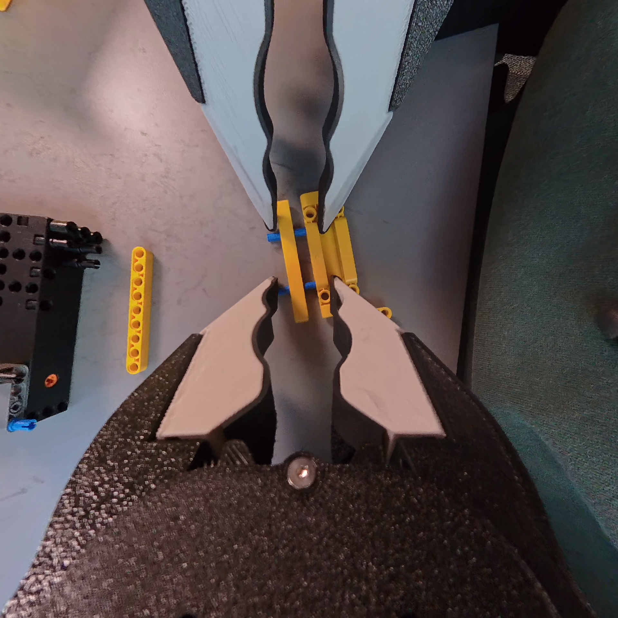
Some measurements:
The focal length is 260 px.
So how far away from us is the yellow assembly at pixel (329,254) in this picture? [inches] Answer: 6.1 inches
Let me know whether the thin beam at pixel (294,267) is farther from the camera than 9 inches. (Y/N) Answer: N
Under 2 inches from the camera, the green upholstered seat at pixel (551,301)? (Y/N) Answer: N
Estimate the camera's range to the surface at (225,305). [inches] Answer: 6.1 inches
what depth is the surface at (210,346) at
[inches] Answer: 3.5 inches
